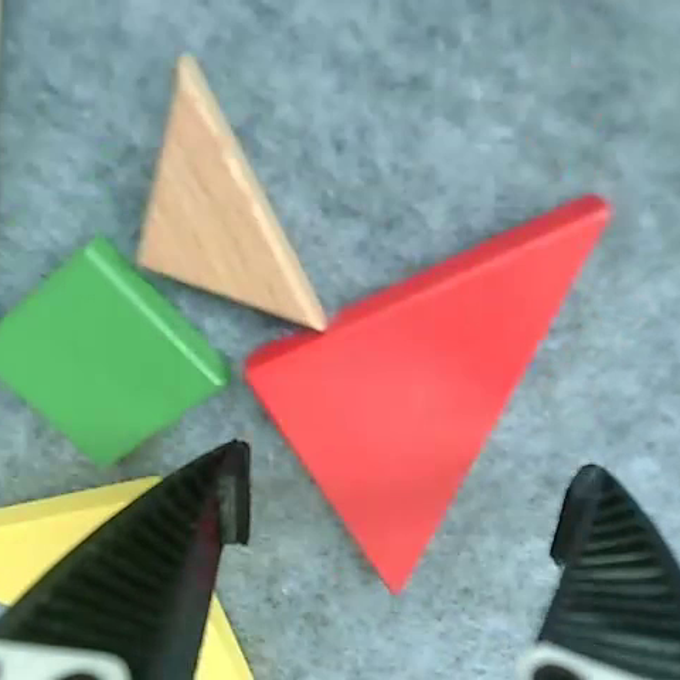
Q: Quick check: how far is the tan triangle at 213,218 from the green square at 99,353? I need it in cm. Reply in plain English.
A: Going straight from the tan triangle at 213,218 to the green square at 99,353 covers 3cm.
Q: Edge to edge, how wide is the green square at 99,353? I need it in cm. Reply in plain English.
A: The green square at 99,353 is roughly 4cm across.
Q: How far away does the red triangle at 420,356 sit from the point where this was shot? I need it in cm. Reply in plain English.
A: The red triangle at 420,356 appears at a camera distance of 11cm.
